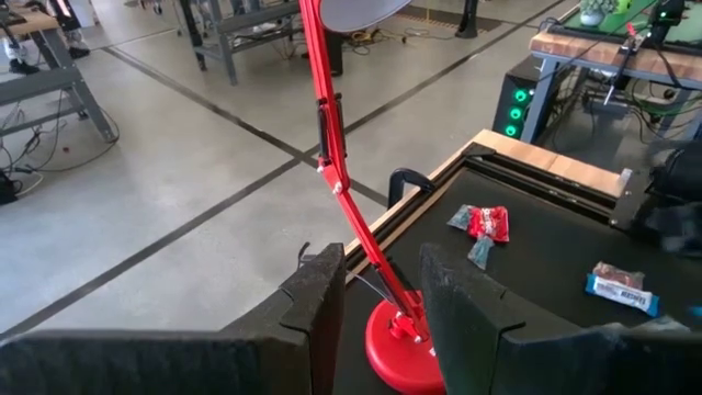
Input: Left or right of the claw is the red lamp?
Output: Right
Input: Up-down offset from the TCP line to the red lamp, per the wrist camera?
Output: 291 mm down
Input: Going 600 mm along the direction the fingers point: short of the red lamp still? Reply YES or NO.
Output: NO
